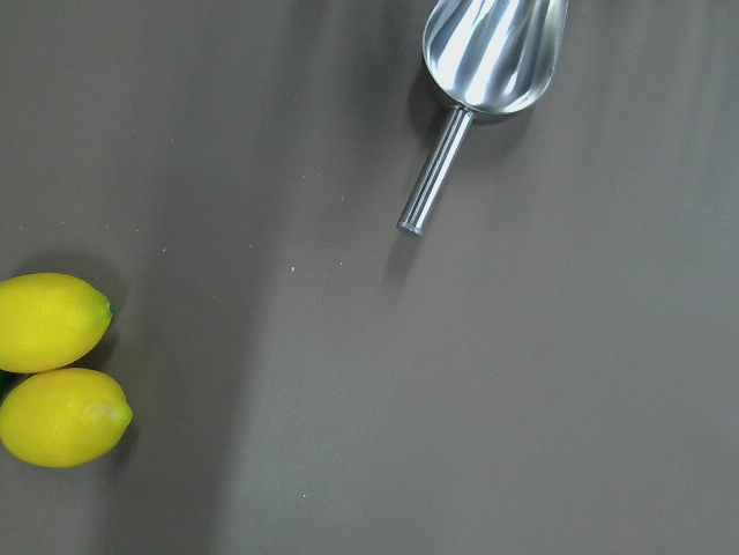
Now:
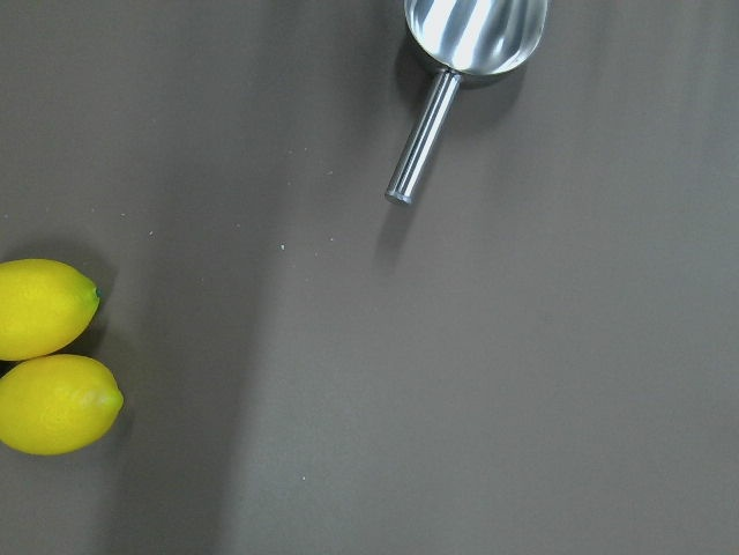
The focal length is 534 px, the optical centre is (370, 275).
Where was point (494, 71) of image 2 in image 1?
[505, 108]
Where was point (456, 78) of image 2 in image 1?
[469, 114]
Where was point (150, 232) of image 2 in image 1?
[164, 250]
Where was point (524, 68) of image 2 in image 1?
[533, 107]
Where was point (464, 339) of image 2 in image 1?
[466, 365]
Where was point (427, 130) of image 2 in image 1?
[439, 164]
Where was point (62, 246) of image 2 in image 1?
[76, 261]
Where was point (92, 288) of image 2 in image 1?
[106, 304]
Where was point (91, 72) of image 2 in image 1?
[112, 91]
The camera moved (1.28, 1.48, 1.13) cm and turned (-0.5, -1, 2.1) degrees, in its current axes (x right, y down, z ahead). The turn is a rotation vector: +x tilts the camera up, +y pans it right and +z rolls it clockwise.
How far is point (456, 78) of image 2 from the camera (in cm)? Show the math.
Match in image 1: (469, 114)
Lens distortion: small
Without the rotation = (469, 114) rotated by (0.5, 1, -2.1) degrees = (473, 105)
Shift in y = 105 - 78 = 27 px
Pixels from centre = 105 - 275 = -170 px
Depth = (focal length * move down - pixels from centre * move ahead) / shift = (534 * 1.48 - (-170) * 1.13) / 27 = (790.32 - (-192.1)) / 27 = 982.42 / 27 = 36.4 cm
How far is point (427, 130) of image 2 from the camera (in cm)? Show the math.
Match in image 1: (439, 164)
Lens distortion: small
Without the rotation = (439, 164) rotated by (0.5, 1, -2.1) degrees = (444, 156)
Shift in y = 156 - 130 = 26 px
Pixels from centre = 156 - 275 = -119 px
Depth = (focal length * move down - pixels from centre * move ahead) / shift = (534 * 1.48 - (-119) * 1.13) / 26 = (790.32 - (-134.47)) / 26 = 924.79 / 26 = 35.6 cm
